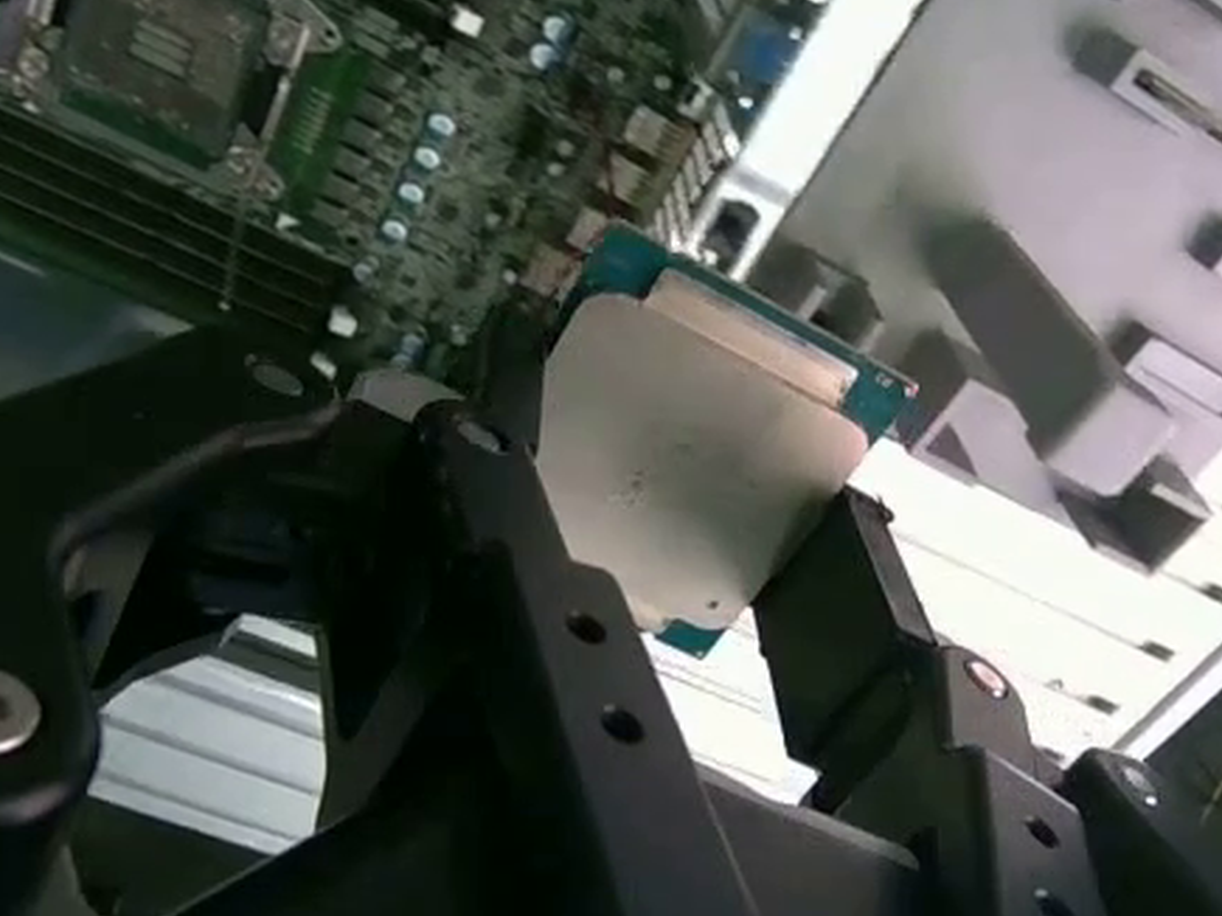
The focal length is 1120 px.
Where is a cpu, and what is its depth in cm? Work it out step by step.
Location: (675, 439)
Edges: (544, 374), (811, 524)
Span in the image = sqrt((811 - 544)^2 + (524 - 374)^2) = 306 px
Actual span: about 4.1 cm
Depth = focal length * actual span / span in the image = 1120 * 4.1 / 306 = 15.0 cm
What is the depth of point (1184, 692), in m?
0.55
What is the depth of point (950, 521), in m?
0.49
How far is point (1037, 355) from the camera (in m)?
0.34
